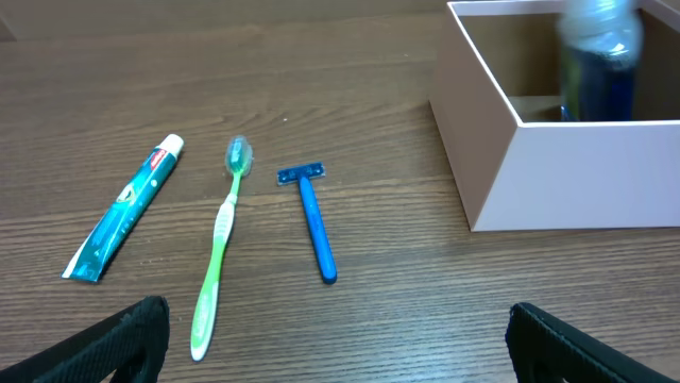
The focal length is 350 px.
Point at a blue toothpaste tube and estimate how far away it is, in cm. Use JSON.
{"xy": [92, 255], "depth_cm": 24.7}
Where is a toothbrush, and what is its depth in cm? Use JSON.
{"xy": [239, 150], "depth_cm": 30.6}
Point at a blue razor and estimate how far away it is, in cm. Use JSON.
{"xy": [301, 173], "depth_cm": 30.6}
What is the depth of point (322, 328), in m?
0.219
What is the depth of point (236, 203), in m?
0.292
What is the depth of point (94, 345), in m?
0.067
